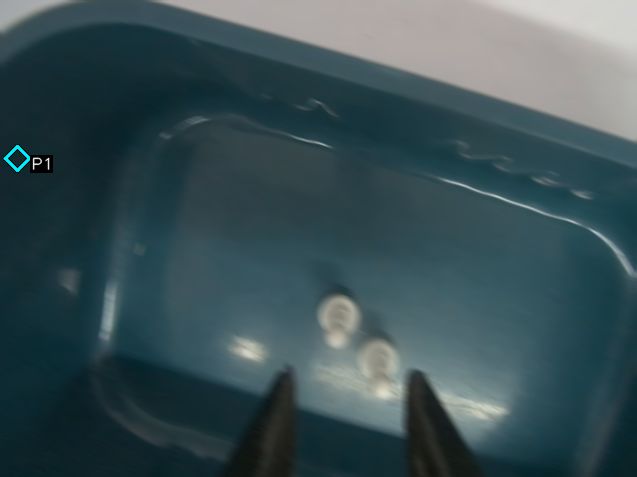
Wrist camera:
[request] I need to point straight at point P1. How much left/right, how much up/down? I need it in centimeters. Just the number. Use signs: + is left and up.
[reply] (+9.4, +5.1)
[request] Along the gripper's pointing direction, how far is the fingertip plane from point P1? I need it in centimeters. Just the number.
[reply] 3.3
